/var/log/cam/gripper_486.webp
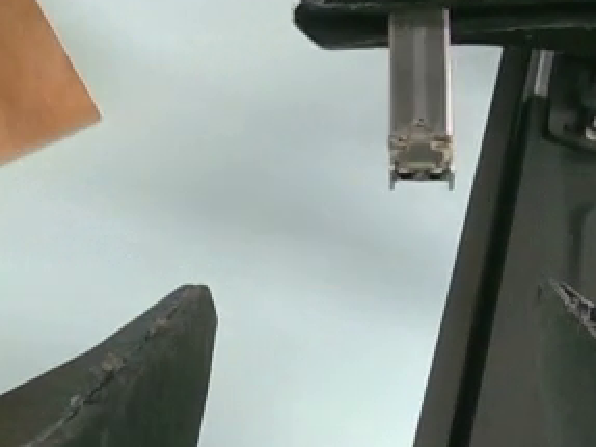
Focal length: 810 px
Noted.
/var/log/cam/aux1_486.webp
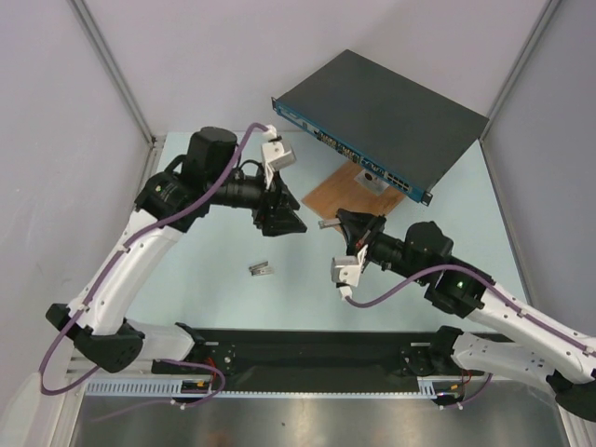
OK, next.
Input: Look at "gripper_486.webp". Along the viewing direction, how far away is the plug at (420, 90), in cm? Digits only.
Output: 18.3
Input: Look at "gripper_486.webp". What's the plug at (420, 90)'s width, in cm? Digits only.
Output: 1.3
